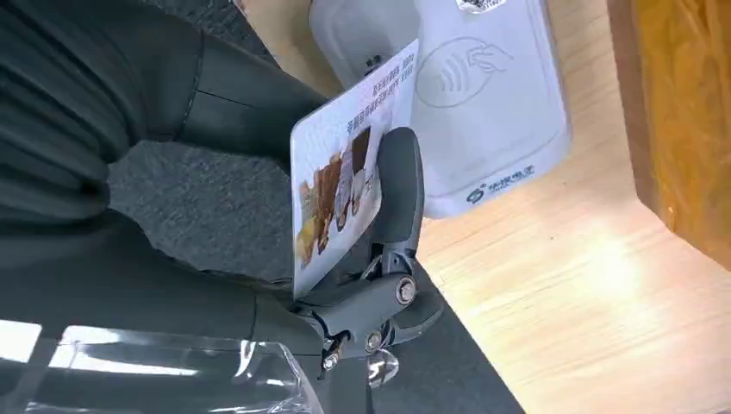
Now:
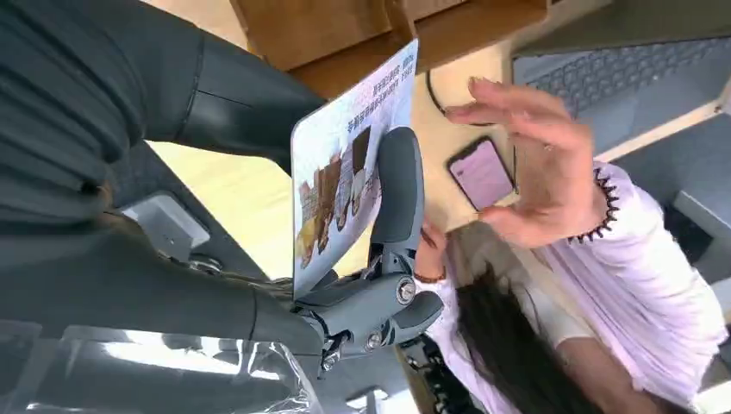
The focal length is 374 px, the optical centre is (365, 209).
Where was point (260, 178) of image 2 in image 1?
[576, 342]
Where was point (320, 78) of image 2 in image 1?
out of view
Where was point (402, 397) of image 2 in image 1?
out of view
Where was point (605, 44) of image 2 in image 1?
out of view
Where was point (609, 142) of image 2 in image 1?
out of view
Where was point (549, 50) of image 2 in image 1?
out of view
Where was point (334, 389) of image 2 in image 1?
out of view
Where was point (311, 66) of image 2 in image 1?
out of view
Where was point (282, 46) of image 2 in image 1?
out of view
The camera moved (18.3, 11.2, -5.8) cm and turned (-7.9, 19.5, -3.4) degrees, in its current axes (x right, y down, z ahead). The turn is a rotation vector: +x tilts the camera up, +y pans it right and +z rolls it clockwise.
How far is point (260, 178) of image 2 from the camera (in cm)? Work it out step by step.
Same point in image 1: (576, 342)
Lens distortion: small
Corrected for the turn = (576, 342) rotated by (7.9, -19.5, 3.4) degrees = (421, 282)
Disparity in x = 421 − 260 = 161 px
Pixels from centre = 421 − 365 = 56 px
Depth = (focal length × move right − pixels from centre × move ahead) / disparity = (374 × 18.3 − 56 × (-5.8)) / 161 = (6844.2 − (-324.8)) / 161 = 7169 / 161 = 44.5 cm
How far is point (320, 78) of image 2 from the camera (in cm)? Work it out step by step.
Same point in image 1: out of view, so can't triangulate
Depth ≈ 26.9 cm
